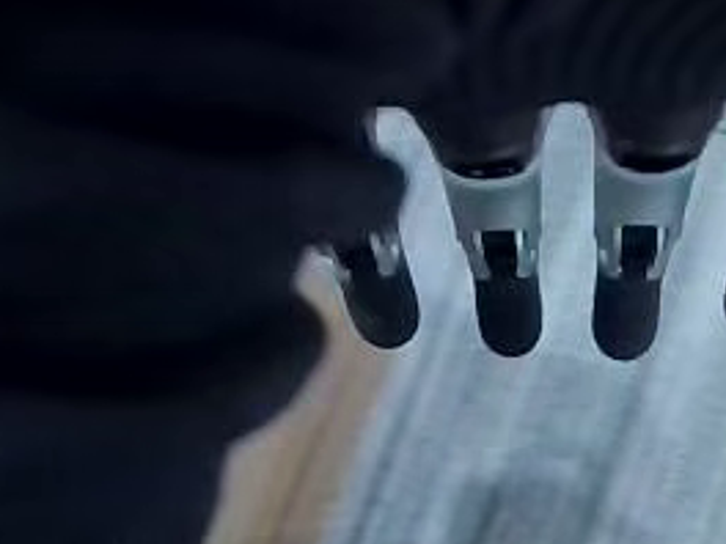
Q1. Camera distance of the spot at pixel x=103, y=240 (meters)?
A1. About 0.055 meters from the camera.

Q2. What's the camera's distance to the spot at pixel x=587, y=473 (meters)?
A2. That's 0.569 meters.

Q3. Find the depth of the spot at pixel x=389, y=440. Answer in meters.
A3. Close to 0.605 meters.

